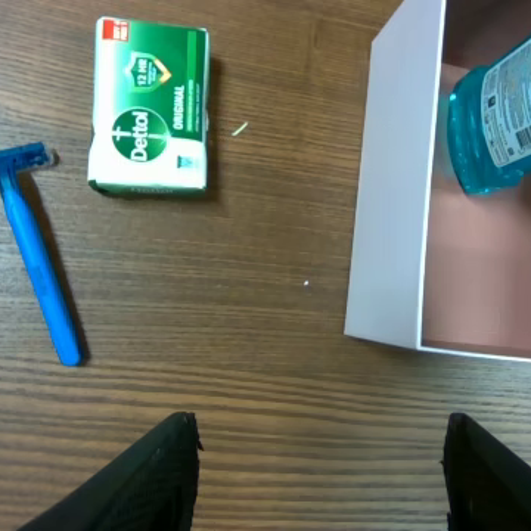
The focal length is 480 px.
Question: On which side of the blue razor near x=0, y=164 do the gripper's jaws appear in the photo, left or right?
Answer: right

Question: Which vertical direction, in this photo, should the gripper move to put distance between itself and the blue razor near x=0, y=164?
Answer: down

